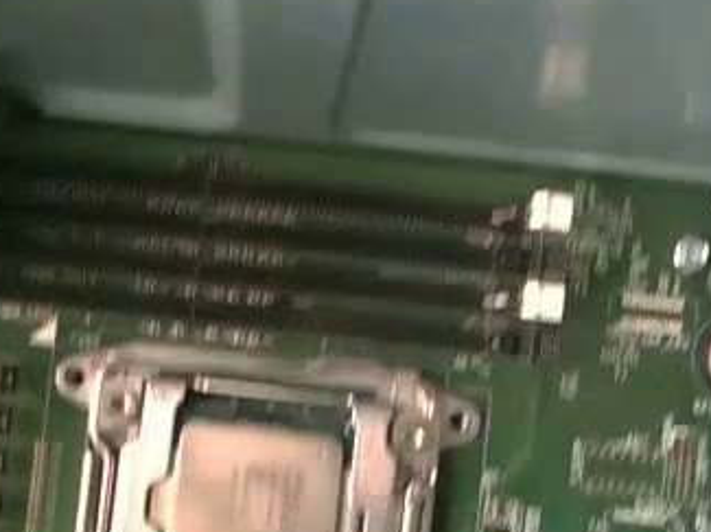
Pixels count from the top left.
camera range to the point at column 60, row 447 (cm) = 20.1
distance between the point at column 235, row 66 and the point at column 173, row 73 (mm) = 21
